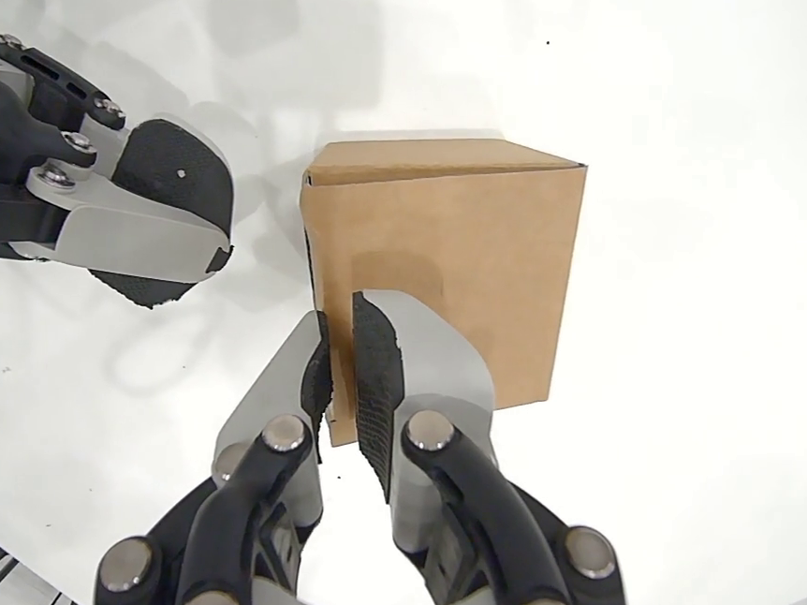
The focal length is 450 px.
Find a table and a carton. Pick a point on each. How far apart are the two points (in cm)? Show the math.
Table: pixel (699, 125), depth ≈ 19.8 cm
Carton: pixel (462, 258), depth ≈ 12.7 cm
Difference across the image ≈ 14.2 cm
Depth difference = 19.8 - 12.7 = 7.1 cm
Total distance = √(difference across the image² + depth difference²) = √(14.2² + 7.1²) = 15.9 cm
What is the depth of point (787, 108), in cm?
19.5
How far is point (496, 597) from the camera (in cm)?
6.3
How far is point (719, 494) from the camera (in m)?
0.303
